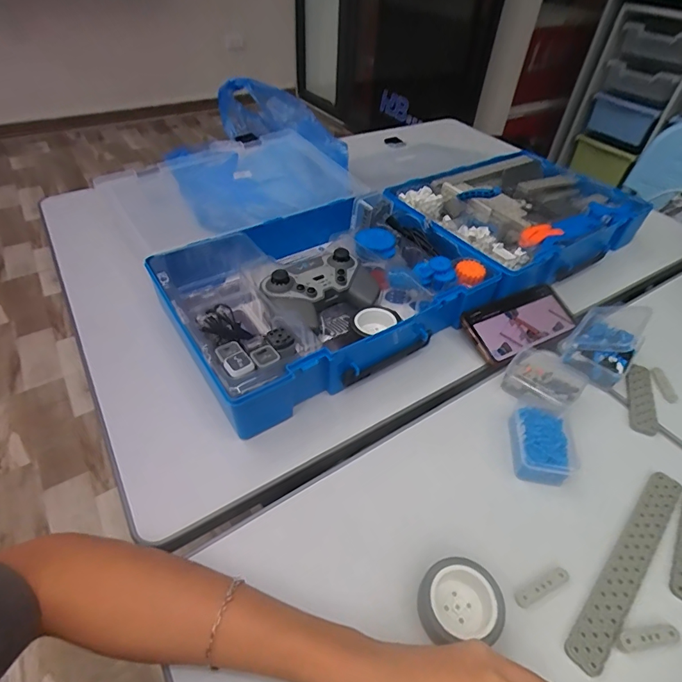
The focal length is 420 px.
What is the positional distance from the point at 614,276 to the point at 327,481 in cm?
54.5

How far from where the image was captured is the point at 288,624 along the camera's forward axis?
281 millimetres

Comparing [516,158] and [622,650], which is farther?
[516,158]

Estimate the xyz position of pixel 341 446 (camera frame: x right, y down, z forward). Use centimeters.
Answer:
(0.1, 10.4, 41.3)

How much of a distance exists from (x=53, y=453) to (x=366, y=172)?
100.7 centimetres

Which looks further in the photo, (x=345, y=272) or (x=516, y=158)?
(x=516, y=158)

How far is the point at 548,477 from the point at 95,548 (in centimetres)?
38.1

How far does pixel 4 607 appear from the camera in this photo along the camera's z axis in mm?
252

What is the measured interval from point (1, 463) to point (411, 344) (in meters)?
1.038

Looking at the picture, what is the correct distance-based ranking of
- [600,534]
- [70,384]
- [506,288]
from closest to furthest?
1. [600,534]
2. [506,288]
3. [70,384]

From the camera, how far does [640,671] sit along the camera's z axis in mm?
299

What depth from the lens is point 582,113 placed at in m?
1.909

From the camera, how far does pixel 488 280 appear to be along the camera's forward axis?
20.03 inches

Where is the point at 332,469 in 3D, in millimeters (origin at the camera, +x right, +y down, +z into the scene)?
(-8, 122, 398)

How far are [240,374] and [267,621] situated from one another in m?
0.192

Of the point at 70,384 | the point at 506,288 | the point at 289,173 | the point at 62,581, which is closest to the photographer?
the point at 62,581

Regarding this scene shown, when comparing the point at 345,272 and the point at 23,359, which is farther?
the point at 23,359

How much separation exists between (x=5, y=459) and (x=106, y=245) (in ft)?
1.981

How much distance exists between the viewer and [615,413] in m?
0.446

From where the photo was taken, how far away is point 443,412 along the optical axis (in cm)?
44.8

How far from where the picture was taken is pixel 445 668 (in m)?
0.256

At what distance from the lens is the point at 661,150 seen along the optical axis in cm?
114.9

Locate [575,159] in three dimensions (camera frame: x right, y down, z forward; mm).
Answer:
(1130, -876, 2019)
